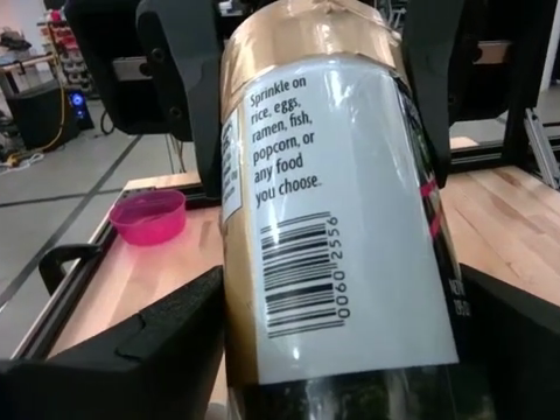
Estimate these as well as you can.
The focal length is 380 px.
**What depth would a depth sensor at the camera report for the spot at <89, 148>?**
3.845 metres

**Range to the spot at <112, 232>?**
0.612 metres

**The spot at <89, 148> is how far from the spot at <527, 32>?**
4.229 metres

**What distance is the spot at <496, 400> from the camera at?**
0.076 metres

**Where along the depth axis is the spot at <8, 348>, counting from the camera?**
1.594 metres

